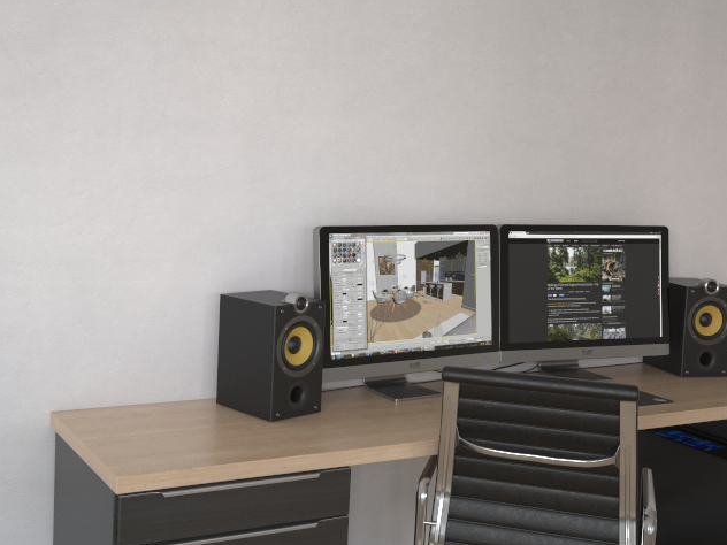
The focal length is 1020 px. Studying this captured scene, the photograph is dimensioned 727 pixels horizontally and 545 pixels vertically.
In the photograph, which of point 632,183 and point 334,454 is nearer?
point 334,454

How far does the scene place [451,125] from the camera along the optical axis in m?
3.40

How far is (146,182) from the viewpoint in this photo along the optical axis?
287 centimetres

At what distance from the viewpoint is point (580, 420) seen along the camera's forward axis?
254 centimetres

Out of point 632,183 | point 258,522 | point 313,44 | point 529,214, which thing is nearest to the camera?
point 258,522

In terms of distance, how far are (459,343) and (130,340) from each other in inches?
42.1

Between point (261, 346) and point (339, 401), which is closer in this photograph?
point (261, 346)

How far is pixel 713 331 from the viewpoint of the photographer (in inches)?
149

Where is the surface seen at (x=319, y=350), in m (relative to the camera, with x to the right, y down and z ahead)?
(-0.13, 0.22, 2.94)

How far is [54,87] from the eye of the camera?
2.70 m

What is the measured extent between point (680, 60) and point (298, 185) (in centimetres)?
167

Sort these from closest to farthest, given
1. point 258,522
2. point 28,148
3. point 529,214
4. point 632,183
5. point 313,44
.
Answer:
point 258,522
point 28,148
point 313,44
point 529,214
point 632,183

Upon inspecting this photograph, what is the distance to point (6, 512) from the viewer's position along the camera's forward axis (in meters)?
2.78

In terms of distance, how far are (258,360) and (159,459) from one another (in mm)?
496

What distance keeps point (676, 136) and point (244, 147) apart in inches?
70.9

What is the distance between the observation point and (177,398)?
301cm

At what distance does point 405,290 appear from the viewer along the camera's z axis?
126 inches

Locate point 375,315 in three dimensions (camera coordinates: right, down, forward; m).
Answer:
(0.04, 0.13, 3.13)

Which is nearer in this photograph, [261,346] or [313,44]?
[261,346]

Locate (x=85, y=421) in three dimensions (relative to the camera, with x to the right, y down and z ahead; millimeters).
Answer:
(-753, 405, 2735)

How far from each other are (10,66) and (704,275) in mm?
2767

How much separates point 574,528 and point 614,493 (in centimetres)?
14

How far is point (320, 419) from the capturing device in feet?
9.54
